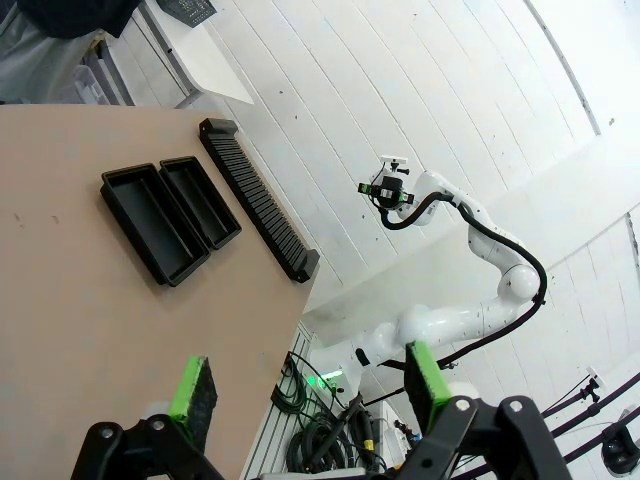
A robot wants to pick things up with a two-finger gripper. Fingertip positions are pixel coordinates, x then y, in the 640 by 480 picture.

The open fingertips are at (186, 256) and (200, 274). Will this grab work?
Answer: Yes

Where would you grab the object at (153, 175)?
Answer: [[113, 165], [129, 195]]

